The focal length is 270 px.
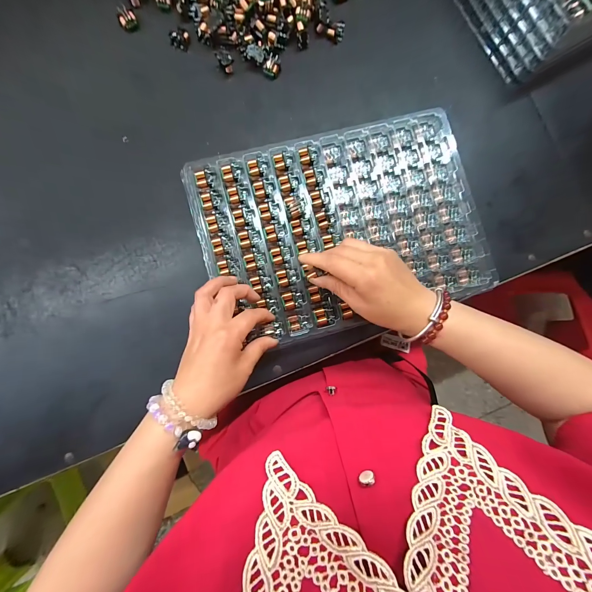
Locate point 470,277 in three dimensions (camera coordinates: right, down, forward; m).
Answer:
(0.222, -0.023, 0.341)

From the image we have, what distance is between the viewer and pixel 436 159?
35.2cm

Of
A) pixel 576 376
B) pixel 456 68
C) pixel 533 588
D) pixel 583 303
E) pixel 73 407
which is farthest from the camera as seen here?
pixel 583 303

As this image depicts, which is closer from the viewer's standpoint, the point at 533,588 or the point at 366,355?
the point at 533,588

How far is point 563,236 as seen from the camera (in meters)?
0.37

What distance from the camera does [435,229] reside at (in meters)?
0.34

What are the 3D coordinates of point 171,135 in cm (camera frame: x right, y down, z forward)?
(-16.5, -21.3, 35.6)

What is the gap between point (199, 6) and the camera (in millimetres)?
343

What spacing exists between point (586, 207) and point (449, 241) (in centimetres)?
22.1

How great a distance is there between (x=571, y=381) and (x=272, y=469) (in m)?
0.27

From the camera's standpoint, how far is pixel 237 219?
323 mm

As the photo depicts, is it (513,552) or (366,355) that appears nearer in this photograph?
(513,552)

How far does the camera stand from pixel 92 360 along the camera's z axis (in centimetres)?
32.7

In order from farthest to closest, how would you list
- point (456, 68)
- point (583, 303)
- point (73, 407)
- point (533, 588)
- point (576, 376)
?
point (583, 303) > point (456, 68) > point (73, 407) > point (576, 376) > point (533, 588)

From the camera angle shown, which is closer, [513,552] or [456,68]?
[513,552]

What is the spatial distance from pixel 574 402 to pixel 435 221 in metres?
0.23

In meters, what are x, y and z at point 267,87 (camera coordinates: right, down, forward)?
(-0.039, -0.283, 0.364)

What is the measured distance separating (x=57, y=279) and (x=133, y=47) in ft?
1.06

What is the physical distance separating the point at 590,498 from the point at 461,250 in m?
0.26

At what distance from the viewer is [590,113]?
1.304ft

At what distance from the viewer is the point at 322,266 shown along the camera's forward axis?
0.860ft

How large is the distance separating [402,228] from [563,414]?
0.798 ft

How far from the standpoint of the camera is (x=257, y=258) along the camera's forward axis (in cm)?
31.8
